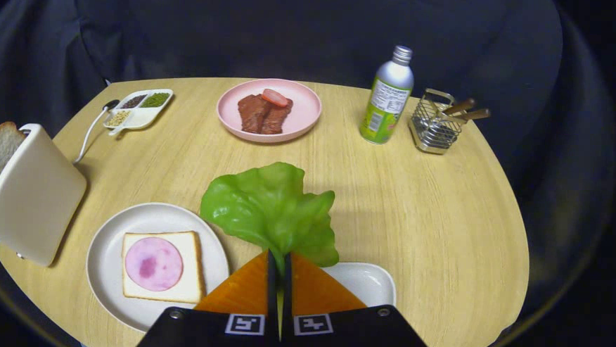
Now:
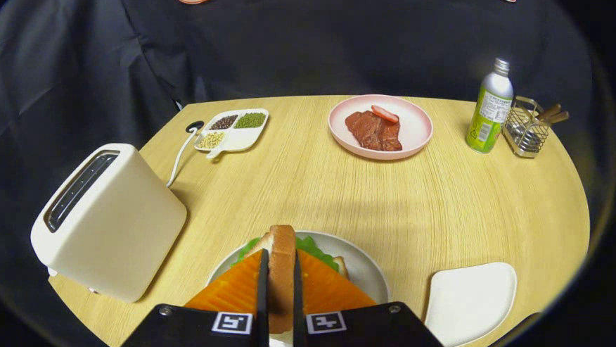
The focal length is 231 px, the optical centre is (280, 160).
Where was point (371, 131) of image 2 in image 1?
[253, 114]
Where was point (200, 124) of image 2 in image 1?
[116, 102]
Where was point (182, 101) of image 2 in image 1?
[111, 79]
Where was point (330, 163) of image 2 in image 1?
[210, 144]
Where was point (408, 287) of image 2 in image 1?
hidden
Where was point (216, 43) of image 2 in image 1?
[145, 25]
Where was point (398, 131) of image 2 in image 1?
[285, 116]
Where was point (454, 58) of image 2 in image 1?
[373, 48]
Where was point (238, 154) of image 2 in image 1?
[137, 132]
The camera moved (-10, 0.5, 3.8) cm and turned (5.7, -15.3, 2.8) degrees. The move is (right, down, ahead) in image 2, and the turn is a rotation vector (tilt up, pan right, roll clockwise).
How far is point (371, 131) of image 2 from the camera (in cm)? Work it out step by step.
Same point in image 1: (253, 114)
Lens distortion: too large to triangulate
Depth by eye ~ 38.2 cm
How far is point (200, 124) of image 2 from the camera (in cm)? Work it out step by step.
Same point in image 1: (116, 102)
Lens distortion: too large to triangulate
Depth by eye ~ 58.6 cm
